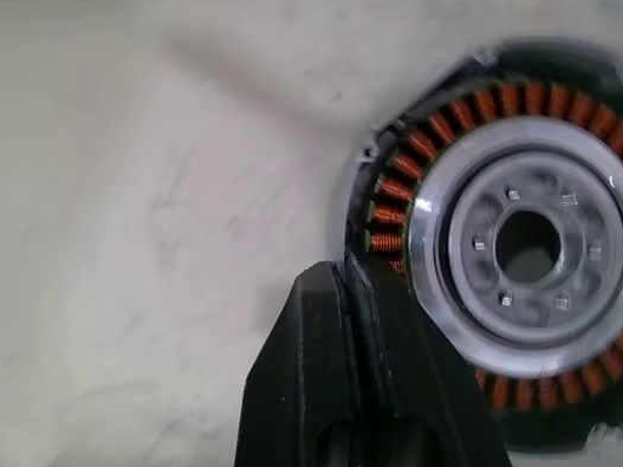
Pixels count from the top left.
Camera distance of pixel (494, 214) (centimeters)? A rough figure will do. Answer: 11 centimeters.
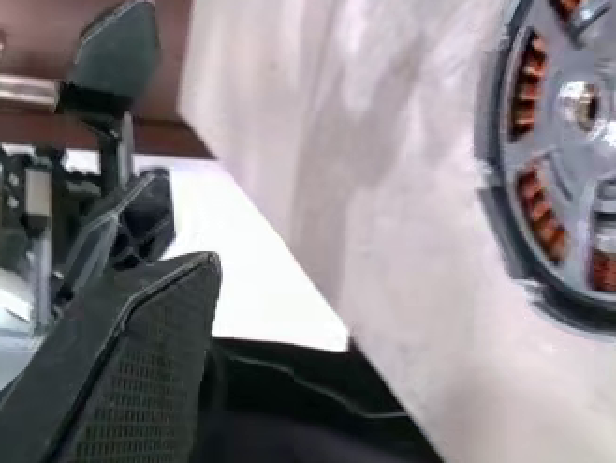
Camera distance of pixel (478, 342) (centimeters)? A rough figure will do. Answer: 22 centimeters.
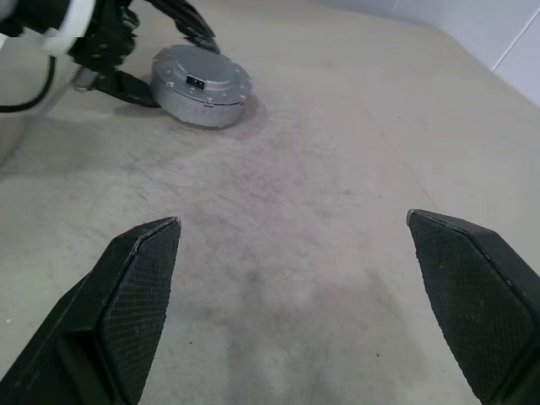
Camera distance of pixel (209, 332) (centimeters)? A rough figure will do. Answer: 18 centimeters.
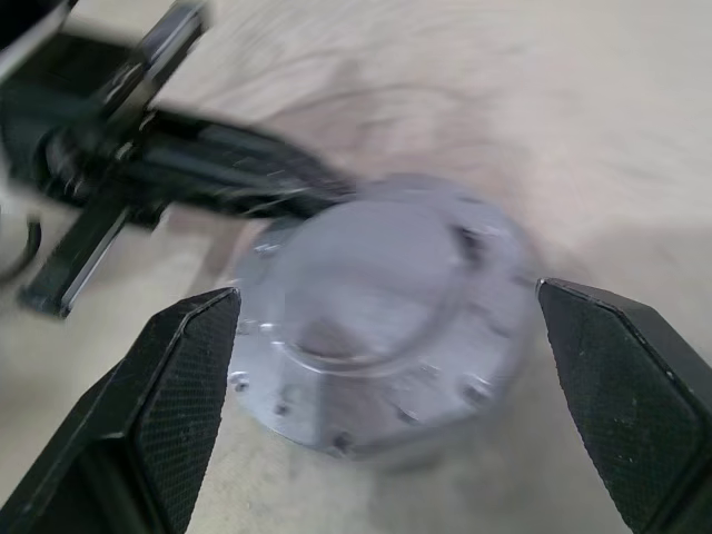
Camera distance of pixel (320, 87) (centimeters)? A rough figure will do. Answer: 24 centimeters.
